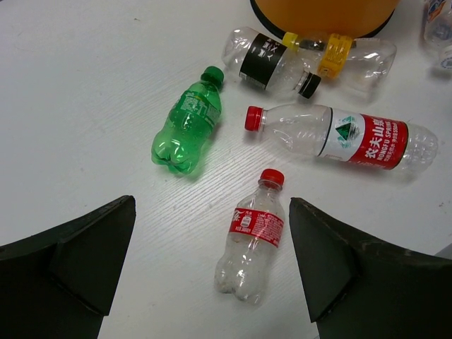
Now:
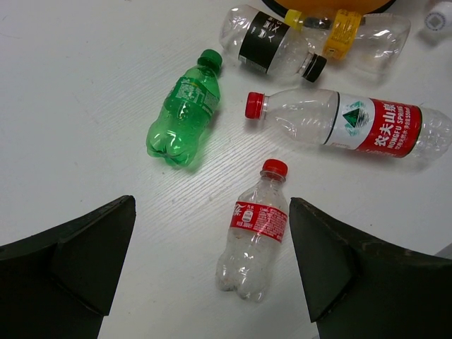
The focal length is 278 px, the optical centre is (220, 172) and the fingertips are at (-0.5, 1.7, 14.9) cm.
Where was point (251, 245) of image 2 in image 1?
[249, 249]
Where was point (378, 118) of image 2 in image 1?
[368, 132]
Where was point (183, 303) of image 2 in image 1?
[182, 306]
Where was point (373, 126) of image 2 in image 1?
[363, 139]
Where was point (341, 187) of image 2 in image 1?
[335, 197]
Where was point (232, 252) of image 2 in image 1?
[231, 256]
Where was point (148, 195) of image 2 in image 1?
[150, 201]
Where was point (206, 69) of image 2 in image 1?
[209, 84]
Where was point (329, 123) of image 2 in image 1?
[323, 136]
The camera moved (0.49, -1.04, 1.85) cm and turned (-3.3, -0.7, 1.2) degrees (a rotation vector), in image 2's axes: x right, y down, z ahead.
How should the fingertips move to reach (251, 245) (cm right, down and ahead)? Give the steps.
In image 1: (249, 249)
Lens distortion: small
With the camera's turn undone = (249, 249) rotated by (3.3, 0.7, -1.2) degrees = (253, 231)
Shift in y = 231 - 245 = -14 px
Pixels from centre = 231 - 172 = 59 px
Depth = (focal length * move down - pixels from centre * move ahead) / shift = (278 * (-1.04) - 59 * 1.85) / (-14) = (-289.12 - 109.15) / (-14) = -398.27 / (-14) = 28.4 cm
Right of the camera = (x - centre x) * depth / focal length = (251 - 220) * 28.4 / 278 = 3.2 cm
Down from the camera = (y - centre y) * depth / focal length = (245 - 172) * 28.4 / 278 = 7.5 cm
Offset = (right, down, depth) - fingertips = (3.2, 7.5, 28.4) - (-0.5, 1.7, 14.9) = (3.7, 5.8, 13.5) cm
Between the fingers? no
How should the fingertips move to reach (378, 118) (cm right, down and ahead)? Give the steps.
In image 1: (368, 132)
Lens distortion: small
With the camera's turn undone = (368, 132) rotated by (3.3, 0.7, -1.2) degrees = (373, 112)
Shift in y = 112 - 118 = -6 px, too small to triangulate
Estimated depth ~ 29.7 cm
Right of the camera ~ 17.1 cm
Down from the camera ~ -5.8 cm
Offset = (right, down, depth) - fingertips = (17.1, -5.8, 29.7) - (-0.5, 1.7, 14.9) = (17.6, -7.5, 14.8) cm
Between the fingers? no
